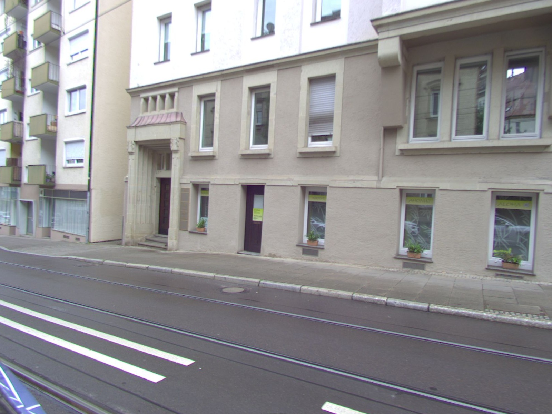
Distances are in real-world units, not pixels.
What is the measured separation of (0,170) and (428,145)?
996 inches

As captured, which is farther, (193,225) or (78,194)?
(78,194)

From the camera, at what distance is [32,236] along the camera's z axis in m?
21.7

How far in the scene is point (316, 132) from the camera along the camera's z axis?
1020cm

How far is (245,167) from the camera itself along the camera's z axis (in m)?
11.4

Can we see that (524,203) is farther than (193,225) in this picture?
No

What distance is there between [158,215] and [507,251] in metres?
12.6

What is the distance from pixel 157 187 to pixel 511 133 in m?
12.6

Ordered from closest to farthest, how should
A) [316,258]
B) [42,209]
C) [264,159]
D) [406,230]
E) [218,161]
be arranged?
[406,230]
[316,258]
[264,159]
[218,161]
[42,209]

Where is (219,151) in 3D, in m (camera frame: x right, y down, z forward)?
(-1.97, -1.86, 11.99)

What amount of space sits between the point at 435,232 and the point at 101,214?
1504 centimetres

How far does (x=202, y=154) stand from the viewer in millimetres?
12169

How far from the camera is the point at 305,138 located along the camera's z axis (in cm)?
1023

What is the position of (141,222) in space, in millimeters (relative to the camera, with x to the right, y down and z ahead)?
(-5615, 620, 14473)

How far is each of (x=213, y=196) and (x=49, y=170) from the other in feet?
45.8

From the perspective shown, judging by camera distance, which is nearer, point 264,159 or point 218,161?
point 264,159

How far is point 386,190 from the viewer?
8.85 m

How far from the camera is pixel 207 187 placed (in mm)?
12614

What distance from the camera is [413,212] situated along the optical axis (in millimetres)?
9050

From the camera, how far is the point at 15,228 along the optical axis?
2271cm

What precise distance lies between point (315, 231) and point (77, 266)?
7127mm

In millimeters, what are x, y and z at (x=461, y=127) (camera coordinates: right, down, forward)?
(4516, -1876, 8349)

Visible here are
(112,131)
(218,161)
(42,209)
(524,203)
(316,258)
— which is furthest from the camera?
(42,209)
